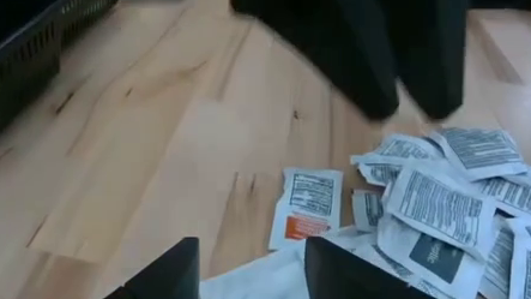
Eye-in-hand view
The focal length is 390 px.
Question: How far ahead along the tool axis is the packets at (433,210) from the TCP? Answer in metres. Round it.
Answer: 0.08 m

Question: Align with the packets at (433,210): left or right?
Answer: Right

